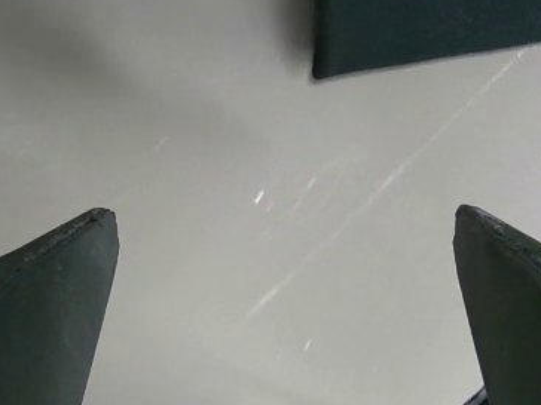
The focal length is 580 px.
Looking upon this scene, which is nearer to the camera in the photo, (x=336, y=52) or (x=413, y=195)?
(x=336, y=52)

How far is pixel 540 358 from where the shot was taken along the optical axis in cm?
10.0

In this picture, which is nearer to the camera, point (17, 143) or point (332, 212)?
point (17, 143)

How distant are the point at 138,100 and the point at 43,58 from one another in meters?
0.031

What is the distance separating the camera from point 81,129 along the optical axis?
0.182 metres

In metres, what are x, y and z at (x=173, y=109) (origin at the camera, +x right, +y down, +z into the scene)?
(-0.032, -0.031, 0.188)

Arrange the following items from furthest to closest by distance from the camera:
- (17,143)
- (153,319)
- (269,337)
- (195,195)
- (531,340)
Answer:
1. (269,337)
2. (153,319)
3. (195,195)
4. (17,143)
5. (531,340)

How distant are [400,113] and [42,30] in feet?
0.428

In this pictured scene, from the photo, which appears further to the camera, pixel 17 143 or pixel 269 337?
pixel 269 337

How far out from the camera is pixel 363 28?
176mm

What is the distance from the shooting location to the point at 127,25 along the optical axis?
0.168 m

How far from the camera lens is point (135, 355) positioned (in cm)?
24.6

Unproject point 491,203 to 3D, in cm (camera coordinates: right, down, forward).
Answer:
(10.3, 0.1, 26.9)

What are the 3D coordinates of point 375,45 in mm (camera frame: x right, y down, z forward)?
(33, -50, 180)

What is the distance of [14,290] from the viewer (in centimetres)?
9.7

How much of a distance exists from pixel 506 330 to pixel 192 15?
0.122 meters

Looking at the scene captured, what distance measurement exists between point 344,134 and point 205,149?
5.3cm

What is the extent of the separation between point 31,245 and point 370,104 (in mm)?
137

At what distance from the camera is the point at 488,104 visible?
234 millimetres

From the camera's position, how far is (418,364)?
322mm

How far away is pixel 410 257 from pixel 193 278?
0.102m

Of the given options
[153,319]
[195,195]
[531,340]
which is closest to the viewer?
[531,340]

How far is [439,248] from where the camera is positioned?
0.274 m
